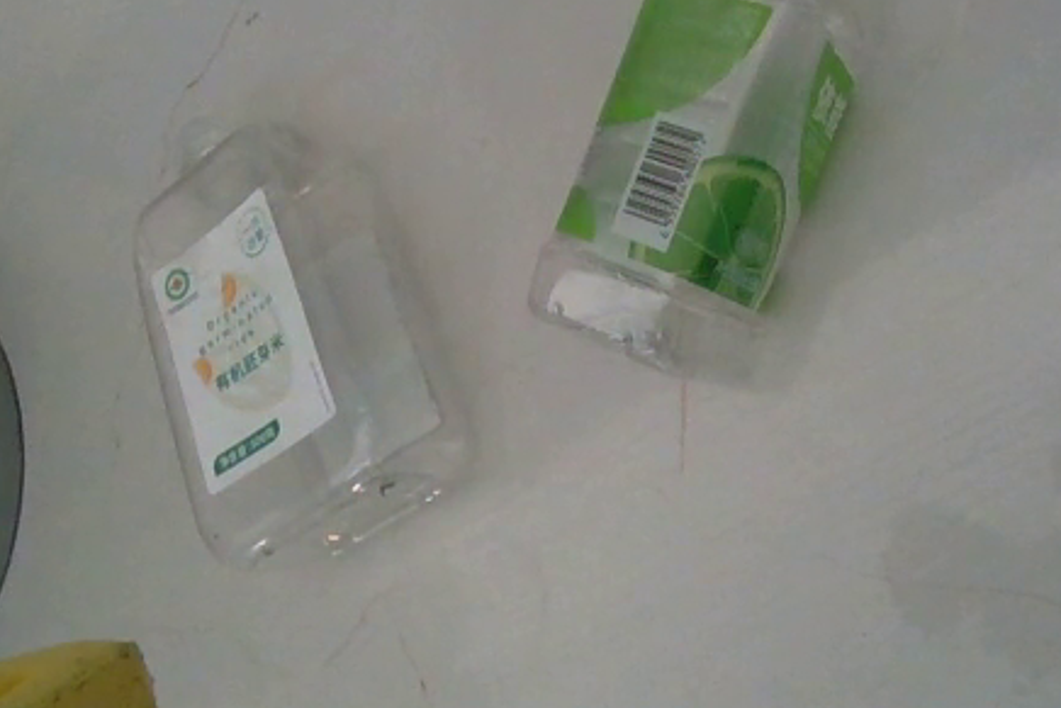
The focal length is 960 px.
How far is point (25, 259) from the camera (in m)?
0.462
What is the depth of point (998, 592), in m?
0.251
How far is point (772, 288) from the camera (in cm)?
28.9
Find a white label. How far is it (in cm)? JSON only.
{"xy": [244, 356], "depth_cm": 31.5}
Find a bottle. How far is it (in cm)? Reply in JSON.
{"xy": [731, 93], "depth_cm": 24.0}
